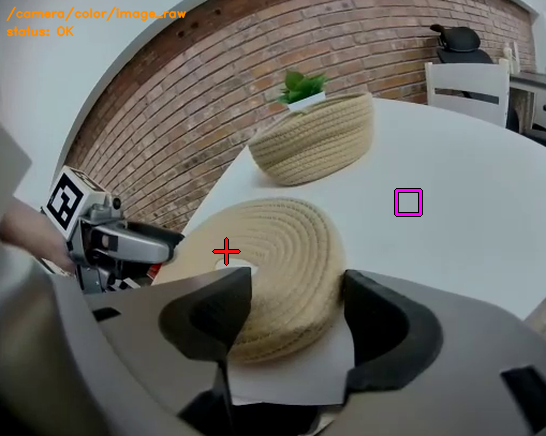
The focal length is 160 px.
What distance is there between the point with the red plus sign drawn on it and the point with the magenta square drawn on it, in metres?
0.181
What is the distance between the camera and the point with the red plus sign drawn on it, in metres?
0.155
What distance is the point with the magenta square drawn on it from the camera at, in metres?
0.125
